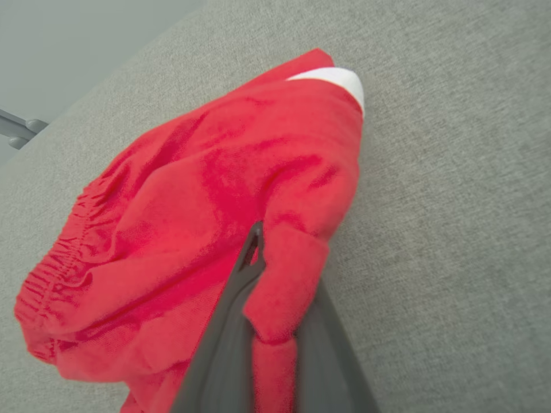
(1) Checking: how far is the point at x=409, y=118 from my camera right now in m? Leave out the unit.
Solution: 0.119
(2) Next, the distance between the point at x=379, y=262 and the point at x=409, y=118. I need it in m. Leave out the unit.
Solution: 0.061
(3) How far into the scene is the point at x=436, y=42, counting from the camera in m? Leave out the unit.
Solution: 0.124
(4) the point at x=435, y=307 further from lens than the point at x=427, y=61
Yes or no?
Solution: no
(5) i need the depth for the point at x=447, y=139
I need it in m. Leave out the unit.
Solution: 0.113
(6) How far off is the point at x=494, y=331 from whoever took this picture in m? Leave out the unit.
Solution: 0.096
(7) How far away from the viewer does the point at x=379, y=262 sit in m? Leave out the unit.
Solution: 0.111
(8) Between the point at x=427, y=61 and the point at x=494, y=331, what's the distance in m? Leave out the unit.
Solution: 0.108
